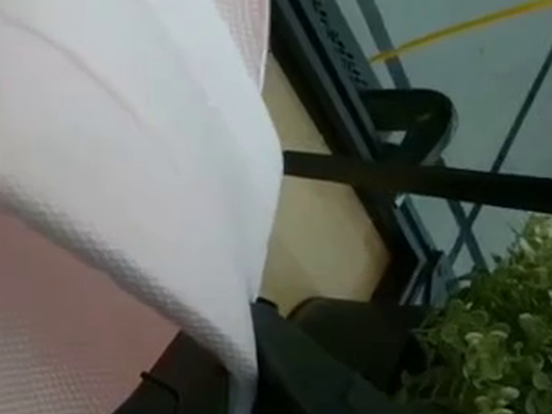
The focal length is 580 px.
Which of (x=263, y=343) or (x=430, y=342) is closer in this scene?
(x=263, y=343)

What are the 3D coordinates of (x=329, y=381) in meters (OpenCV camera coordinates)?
(0.007, 0.022, 0.074)

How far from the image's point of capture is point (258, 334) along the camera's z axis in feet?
0.294

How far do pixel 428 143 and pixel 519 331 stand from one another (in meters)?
0.172

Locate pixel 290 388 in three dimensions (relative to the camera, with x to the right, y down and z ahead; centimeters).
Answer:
(0.2, 2.3, 7.2)

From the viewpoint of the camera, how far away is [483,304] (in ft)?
0.806

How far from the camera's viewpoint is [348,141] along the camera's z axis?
34.6cm

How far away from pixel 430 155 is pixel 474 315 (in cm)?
15.0

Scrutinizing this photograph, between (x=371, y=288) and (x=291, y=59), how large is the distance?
0.639ft

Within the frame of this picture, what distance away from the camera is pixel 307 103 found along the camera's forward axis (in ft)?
1.089

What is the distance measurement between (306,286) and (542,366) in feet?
0.568

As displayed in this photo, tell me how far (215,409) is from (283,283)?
294 millimetres

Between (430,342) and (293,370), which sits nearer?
(293,370)

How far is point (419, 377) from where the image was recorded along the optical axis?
0.251m

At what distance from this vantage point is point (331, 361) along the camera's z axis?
81 millimetres

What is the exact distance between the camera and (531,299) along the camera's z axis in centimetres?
23.6

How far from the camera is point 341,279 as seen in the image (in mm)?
405

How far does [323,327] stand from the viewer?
0.328m

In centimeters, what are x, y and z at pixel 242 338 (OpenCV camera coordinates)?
(-0.5, 2.0, 8.6)

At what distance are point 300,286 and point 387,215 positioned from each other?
0.085m
